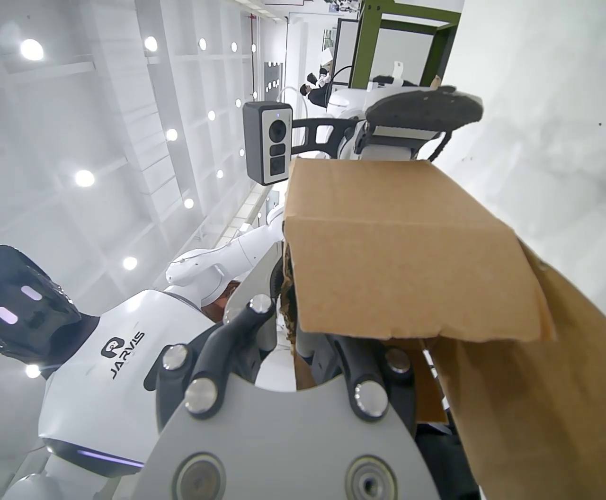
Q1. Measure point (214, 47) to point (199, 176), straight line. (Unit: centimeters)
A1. Around 270.4 cm

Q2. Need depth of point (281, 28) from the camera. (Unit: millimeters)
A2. Around 5416 mm

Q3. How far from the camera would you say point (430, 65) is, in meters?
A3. Around 0.844 m

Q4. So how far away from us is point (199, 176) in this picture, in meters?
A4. Around 4.868 m

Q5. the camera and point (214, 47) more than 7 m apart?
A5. No

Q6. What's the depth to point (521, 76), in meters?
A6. Around 0.237 m

